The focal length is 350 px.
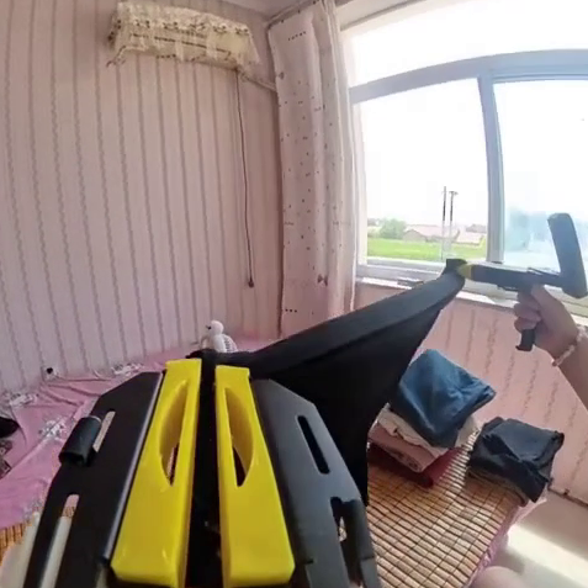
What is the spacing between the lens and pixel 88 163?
161.4 centimetres

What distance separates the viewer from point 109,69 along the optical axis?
5.192ft

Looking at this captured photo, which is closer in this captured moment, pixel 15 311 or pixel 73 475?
pixel 73 475

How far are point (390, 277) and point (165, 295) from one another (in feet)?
4.64

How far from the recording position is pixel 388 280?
7.287ft

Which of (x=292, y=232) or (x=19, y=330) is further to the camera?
(x=292, y=232)

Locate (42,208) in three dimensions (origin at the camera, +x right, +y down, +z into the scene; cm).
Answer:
(-126.2, -50.4, 148.3)

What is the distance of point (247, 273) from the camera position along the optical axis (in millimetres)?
2439

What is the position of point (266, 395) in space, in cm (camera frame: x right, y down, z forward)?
(-0.8, 3.0, 10.0)

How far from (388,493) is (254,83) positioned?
8.267ft

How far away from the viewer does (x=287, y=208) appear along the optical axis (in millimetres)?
2528

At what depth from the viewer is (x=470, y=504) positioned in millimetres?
850

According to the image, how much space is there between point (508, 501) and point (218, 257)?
2.02m

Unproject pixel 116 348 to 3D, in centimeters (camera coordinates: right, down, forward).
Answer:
(-104.8, 30.1, 186.3)

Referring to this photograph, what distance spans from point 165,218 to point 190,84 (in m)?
0.89

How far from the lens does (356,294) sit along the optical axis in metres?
2.31

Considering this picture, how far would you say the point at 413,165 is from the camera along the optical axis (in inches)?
83.73

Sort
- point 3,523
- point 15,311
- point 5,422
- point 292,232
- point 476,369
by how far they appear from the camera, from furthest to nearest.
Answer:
point 292,232 > point 476,369 > point 15,311 > point 5,422 > point 3,523

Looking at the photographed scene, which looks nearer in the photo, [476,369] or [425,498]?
[425,498]

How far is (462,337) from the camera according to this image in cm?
191.3

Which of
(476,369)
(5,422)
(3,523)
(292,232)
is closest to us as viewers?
(3,523)

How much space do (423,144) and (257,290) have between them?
148.3 cm

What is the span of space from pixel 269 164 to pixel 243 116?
385 mm
